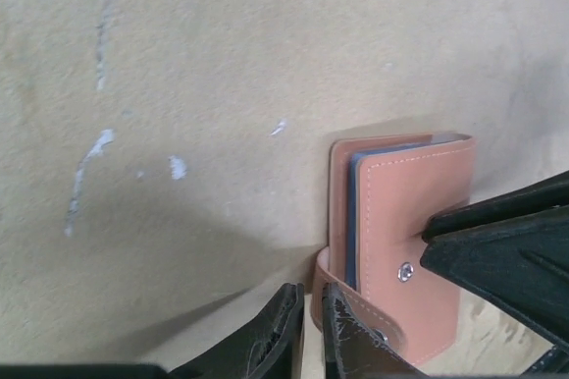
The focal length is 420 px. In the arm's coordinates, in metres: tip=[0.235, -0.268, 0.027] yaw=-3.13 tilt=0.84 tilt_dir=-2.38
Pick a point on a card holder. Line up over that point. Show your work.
Card holder: pixel (413, 168)
Spot straight below the gripper: (282, 274)
Gap right in the picture ~ 0.054 m
Gap up in the picture ~ 0.037 m
Picture right, in the arm's axes = (cos(yaw), sin(yaw)) = (cos(-3.13), sin(-3.13)) = (-1.000, -0.012)
Picture up, in the arm's axes = (-sin(yaw), cos(yaw)) = (0.012, -1.000)
Move = gap right * picture right + gap up * picture up = 0.054 * (-1.000, -0.012) + 0.037 * (0.012, -1.000) = (-0.054, -0.038) m
Goal = tip + move = (0.235, -0.268) + (-0.054, -0.038) = (0.181, -0.306) m
Distance to move = sqrt((-0.054)**2 + (-0.038)**2) = 0.066 m
Lined up already (within 0.02 m)? 0.066 >= 0.02, so no
